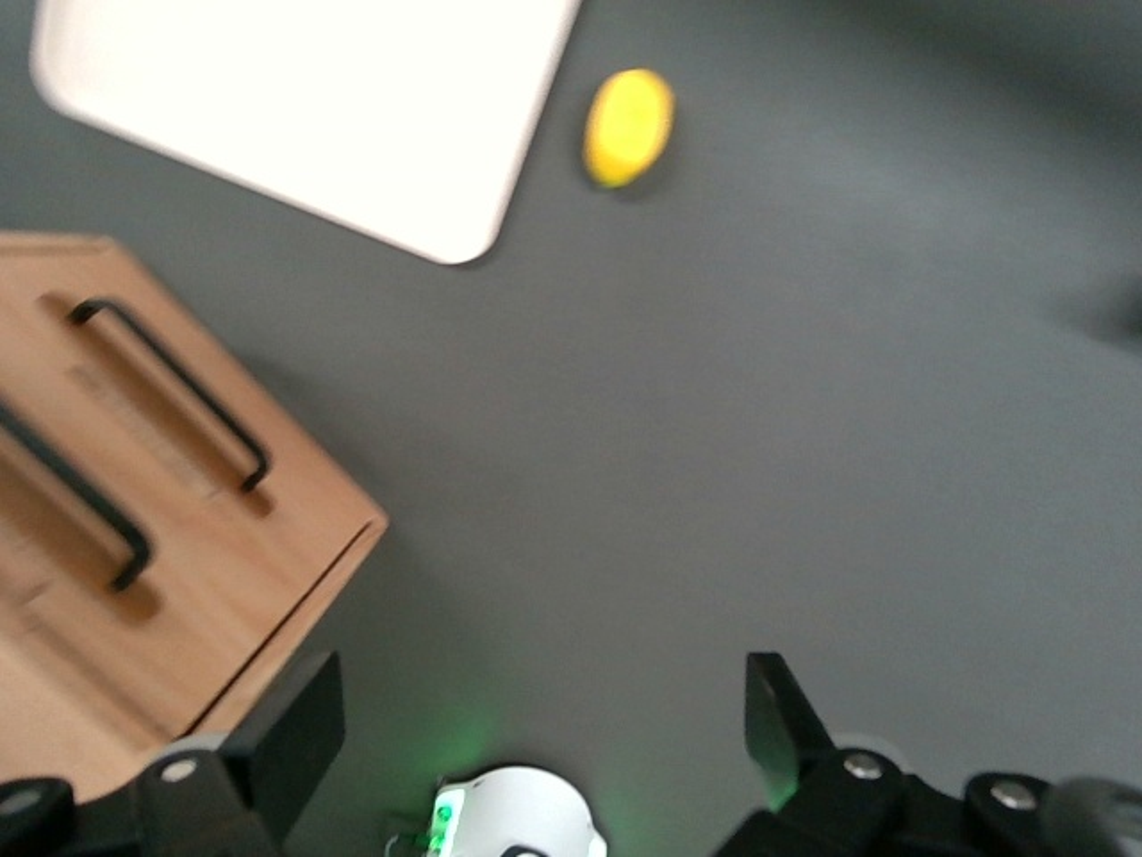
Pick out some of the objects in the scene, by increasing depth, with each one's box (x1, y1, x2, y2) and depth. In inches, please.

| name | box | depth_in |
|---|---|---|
| wooden drawer cabinet | [0, 234, 385, 798] | 16.4 |
| yellow lemon | [583, 68, 674, 187] | 20.0 |
| white tray | [32, 0, 580, 264] | 21.5 |

